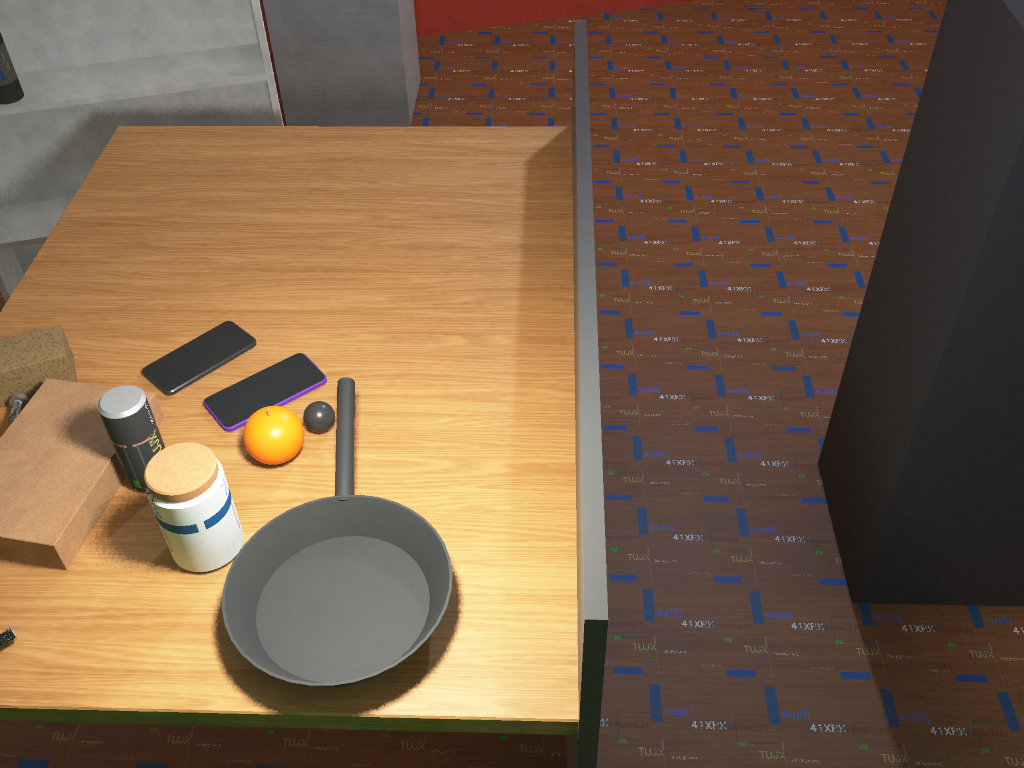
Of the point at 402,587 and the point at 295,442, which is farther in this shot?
the point at 295,442

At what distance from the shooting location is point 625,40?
3.629 meters

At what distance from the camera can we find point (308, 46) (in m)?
3.037

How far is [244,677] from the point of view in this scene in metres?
1.031

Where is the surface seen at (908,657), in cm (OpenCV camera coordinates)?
(70.8, 48.8, 180.5)

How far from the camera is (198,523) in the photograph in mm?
1067

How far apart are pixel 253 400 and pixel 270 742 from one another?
712mm

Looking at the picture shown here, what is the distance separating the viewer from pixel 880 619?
73.33 inches

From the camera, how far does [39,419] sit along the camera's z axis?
4.082 feet

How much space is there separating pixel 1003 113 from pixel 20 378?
4.254ft

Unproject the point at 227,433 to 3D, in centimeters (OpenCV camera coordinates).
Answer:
(-36.1, 6.3, 128.3)

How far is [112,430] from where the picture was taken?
1138mm

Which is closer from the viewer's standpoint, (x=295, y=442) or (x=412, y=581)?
(x=412, y=581)

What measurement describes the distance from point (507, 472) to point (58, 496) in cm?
51.7

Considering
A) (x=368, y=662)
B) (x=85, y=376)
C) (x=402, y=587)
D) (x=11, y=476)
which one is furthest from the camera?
(x=85, y=376)

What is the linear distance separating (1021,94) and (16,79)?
182.9cm

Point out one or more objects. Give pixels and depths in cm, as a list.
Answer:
- phone (264, 391): 132.6 cm

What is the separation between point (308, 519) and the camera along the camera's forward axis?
1.141m
